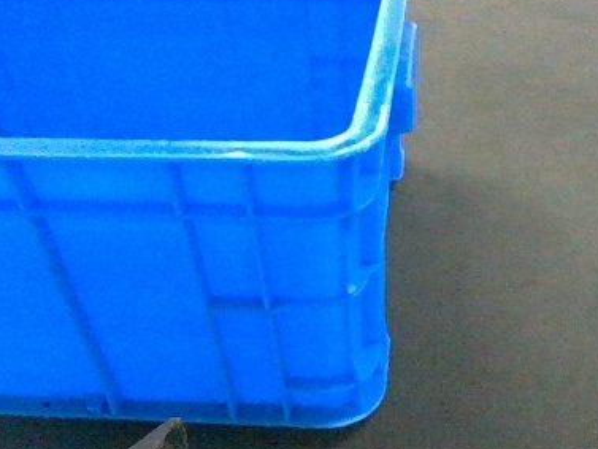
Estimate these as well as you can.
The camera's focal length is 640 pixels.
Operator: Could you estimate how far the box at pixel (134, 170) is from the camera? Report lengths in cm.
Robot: Looks like 25.3 cm.
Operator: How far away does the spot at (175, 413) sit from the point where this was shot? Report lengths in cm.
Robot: It's about 33.5 cm away.
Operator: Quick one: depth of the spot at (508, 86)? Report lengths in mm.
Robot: Looks like 739 mm.
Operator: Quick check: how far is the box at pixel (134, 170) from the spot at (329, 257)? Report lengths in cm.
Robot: They're about 8.2 cm apart.
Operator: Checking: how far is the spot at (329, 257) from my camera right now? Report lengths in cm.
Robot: Estimated at 26.6 cm.
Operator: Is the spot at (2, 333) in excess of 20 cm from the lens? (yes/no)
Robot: Yes
